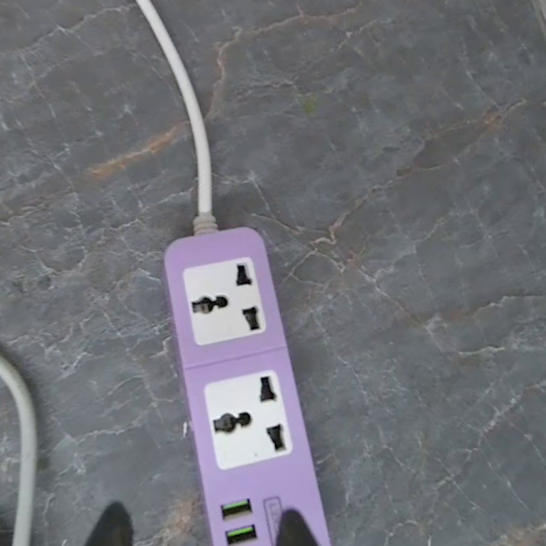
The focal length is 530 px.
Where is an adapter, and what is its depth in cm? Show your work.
Location: (228, 323)
Edges: (195, 446), (303, 424)
Size in the image = sqrt((303 - 195)**2 + (446 - 424)**2) = 110 px
Real size ~ 4.8 cm
Depth = focal length * real size / size in the image = 530 * 4.8 / 110 = 23.1 cm
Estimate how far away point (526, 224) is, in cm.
30.1
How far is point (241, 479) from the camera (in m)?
0.226
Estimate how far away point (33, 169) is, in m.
0.283
